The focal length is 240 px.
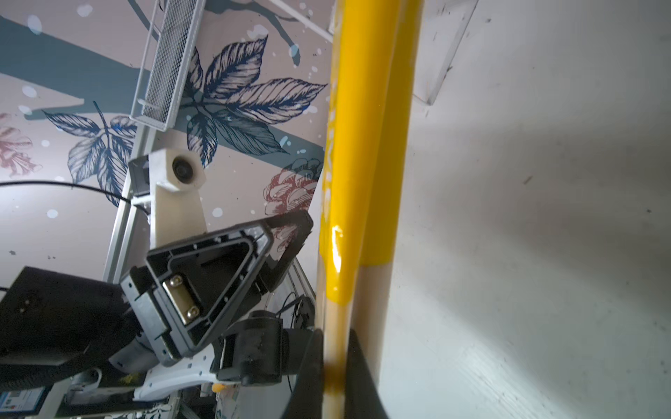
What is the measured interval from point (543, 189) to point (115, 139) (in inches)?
26.75

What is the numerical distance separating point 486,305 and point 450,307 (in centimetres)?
3.4

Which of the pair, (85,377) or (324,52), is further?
(324,52)

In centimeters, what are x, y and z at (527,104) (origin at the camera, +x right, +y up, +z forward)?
(17.6, 8.7, 21.4)

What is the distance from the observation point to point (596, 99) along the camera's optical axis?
6.86 inches

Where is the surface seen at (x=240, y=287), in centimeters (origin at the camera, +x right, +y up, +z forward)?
(-5.6, -4.6, 14.1)

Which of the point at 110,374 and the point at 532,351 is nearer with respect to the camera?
the point at 532,351

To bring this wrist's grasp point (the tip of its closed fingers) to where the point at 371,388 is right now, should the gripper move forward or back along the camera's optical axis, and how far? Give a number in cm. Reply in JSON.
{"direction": "back", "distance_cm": 3.0}

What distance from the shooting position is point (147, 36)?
446 millimetres

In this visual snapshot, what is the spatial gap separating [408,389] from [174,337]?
23.1 centimetres

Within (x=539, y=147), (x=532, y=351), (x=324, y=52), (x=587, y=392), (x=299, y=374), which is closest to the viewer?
(x=299, y=374)

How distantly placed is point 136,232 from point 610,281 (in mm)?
710

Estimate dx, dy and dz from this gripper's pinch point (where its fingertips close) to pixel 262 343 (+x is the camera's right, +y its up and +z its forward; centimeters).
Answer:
(-10.0, -13.3, 23.9)

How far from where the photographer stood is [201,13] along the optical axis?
431 millimetres

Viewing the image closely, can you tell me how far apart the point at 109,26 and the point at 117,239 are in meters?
0.380

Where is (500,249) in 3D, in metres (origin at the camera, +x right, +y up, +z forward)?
(0.146, -0.036, 0.205)

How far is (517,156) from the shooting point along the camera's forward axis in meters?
0.211

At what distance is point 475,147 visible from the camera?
248 millimetres

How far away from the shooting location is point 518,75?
227 millimetres

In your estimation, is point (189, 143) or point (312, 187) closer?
point (189, 143)

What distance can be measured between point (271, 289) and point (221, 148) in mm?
444

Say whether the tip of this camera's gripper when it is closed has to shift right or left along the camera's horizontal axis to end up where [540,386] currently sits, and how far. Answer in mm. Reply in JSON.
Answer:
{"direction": "right", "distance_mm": 145}

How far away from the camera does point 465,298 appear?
0.220 metres

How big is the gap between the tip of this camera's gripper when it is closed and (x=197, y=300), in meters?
0.101

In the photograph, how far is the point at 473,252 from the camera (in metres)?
0.224

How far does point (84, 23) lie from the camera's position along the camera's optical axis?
413 mm

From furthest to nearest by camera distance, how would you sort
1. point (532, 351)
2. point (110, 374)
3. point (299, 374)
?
1. point (110, 374)
2. point (532, 351)
3. point (299, 374)
